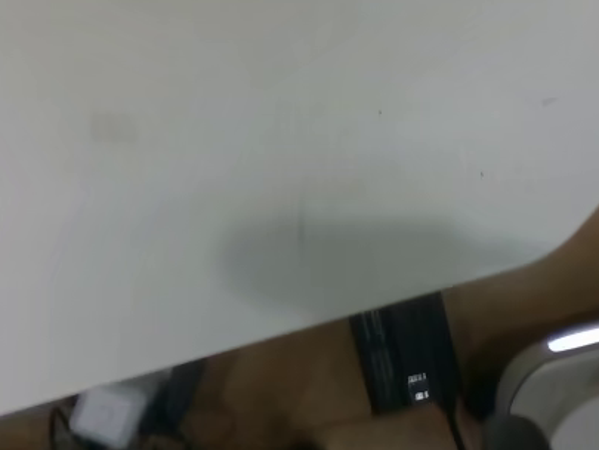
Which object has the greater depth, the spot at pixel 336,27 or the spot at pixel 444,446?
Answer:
spot at pixel 444,446
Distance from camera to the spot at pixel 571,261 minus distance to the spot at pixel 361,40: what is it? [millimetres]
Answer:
829
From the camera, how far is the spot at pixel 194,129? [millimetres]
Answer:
374
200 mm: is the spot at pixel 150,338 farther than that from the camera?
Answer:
Yes
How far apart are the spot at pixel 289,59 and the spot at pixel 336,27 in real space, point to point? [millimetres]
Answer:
23
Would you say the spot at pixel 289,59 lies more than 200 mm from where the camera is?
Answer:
Yes
